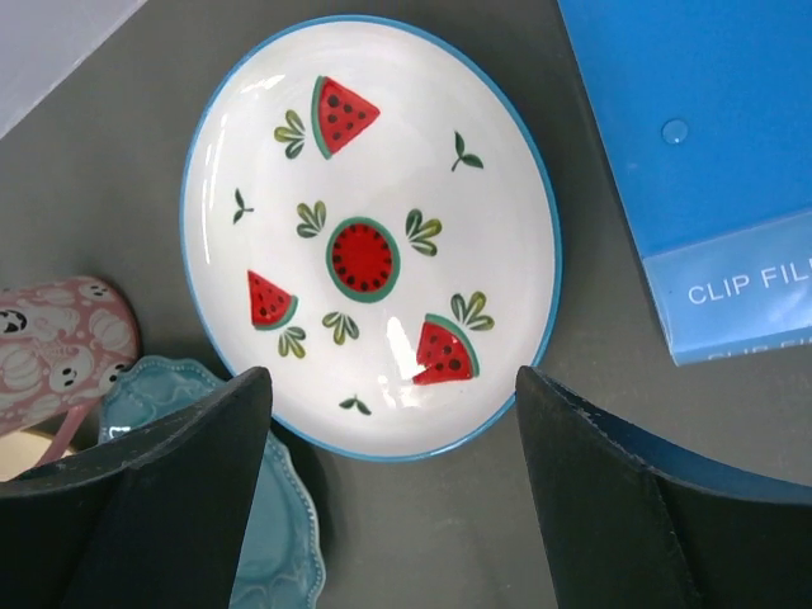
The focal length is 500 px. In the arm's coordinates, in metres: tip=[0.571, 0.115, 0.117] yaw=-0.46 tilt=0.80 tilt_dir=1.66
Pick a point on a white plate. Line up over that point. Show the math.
White plate: pixel (435, 152)
Where the gripper would land: (483, 319)
Offset right in the image ≈ -0.023 m
Offset up in the image ≈ 0.071 m
Image right, in the arm's axes = (cos(yaw), sin(yaw)) = (cos(-0.46), sin(-0.46)) = (0.896, -0.444)
Image up, in the arm's axes = (-sin(yaw), cos(yaw)) = (0.444, 0.896)
Move = offset right × image right + offset up × image up = -0.023 × (0.896, -0.444) + 0.071 × (0.444, 0.896) = (0.011, 0.074) m
Target = tip + move = (0.571, 0.115) + (0.011, 0.074) = (0.582, 0.189) m
Length of the move = √(0.011² + 0.074²) = 0.075 m
Lined up already (within 0.02 m)? 0.075 ≥ 0.02, so no
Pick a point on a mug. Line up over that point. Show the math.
Mug: pixel (69, 333)
Where the gripper would land: (483, 319)
Offset right in the image ≈ -0.253 m
Offset up in the image ≈ -0.030 m
Image right, in the arm's axes = (cos(yaw), sin(yaw)) = (cos(-0.46), sin(-0.46)) = (0.896, -0.444)
Image up, in the arm's axes = (-sin(yaw), cos(yaw)) = (0.444, 0.896)
Move = offset right × image right + offset up × image up = -0.253 × (0.896, -0.444) + (-0.030) × (0.444, 0.896) = (-0.240, 0.085) m
Target = tip + move = (0.571, 0.115) + (-0.240, 0.085) = (0.331, 0.200) m
Length of the move = √((-0.240)² + 0.085²) = 0.255 m
Lined up already (within 0.02 m)? 0.255 ≥ 0.02, so no
